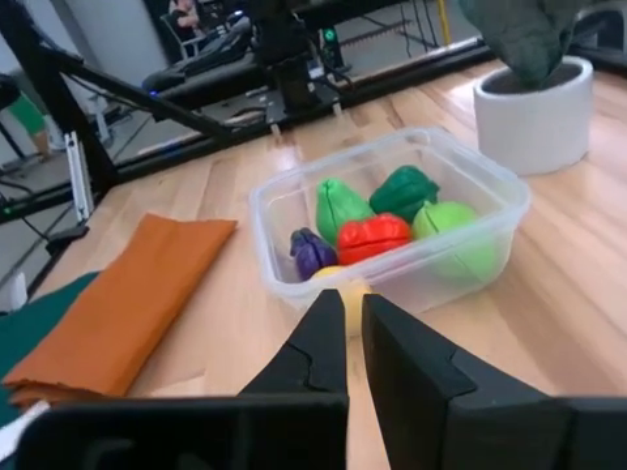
1. how far away is pixel (149, 217) from the camera in this shot
(in inches) Answer in JSON.
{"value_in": 19.0}
2. Does pixel (557, 50) or pixel (99, 41) sit farther from the camera? Answer in JSON.
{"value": "pixel (99, 41)"}
3. Quick one: depth of pixel (51, 290) in inches? Answer in JSON.
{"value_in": 18.5}
4. Report the depth value at pixel (375, 212). (in inches) Answer in JSON.
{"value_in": 14.2}
5. Distance of pixel (99, 41) relative to pixel (115, 380) in inches? Answer in JSON.
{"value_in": 200.5}
6. Compute the depth of pixel (115, 380) in camera coordinates. (in inches) Answer in JSON.
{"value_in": 11.4}
7. Tell me how far into the scene pixel (370, 178) sits, measured from the camera. (in inches) Answer in JSON.
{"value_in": 14.6}
8. How much is the distance from pixel (51, 290) to pixel (375, 212) in inches? Answer in JSON.
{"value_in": 14.7}
